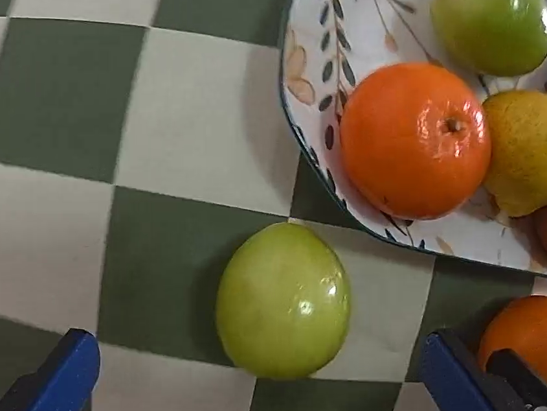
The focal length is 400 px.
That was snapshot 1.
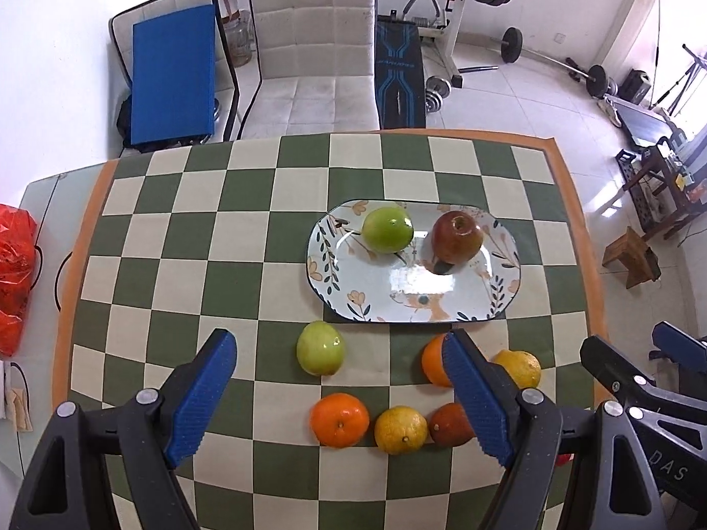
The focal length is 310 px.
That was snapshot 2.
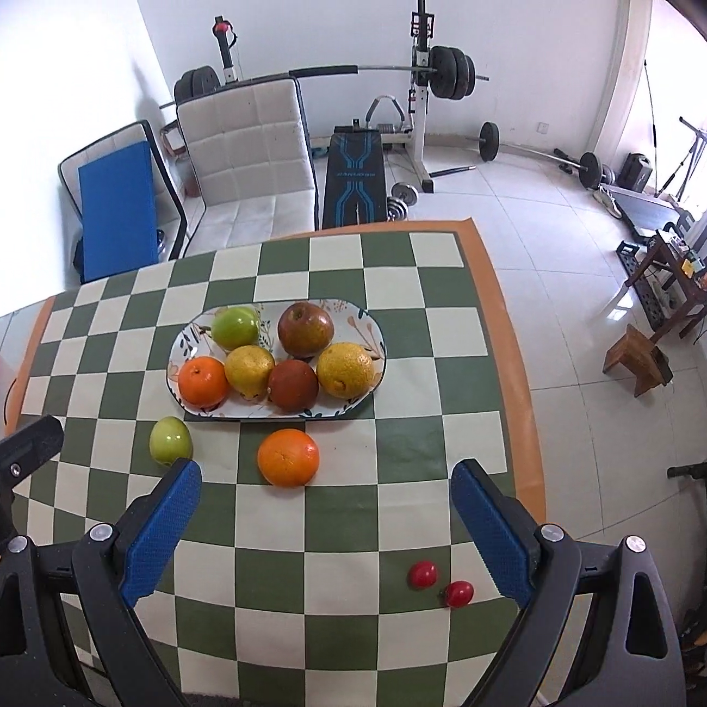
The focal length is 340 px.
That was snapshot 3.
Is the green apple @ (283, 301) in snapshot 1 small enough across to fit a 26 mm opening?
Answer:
No
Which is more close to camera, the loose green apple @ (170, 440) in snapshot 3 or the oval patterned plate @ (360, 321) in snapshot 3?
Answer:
I'd say the loose green apple.
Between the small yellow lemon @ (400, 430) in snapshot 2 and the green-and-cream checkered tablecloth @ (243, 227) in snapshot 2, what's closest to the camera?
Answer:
I'd say the small yellow lemon.
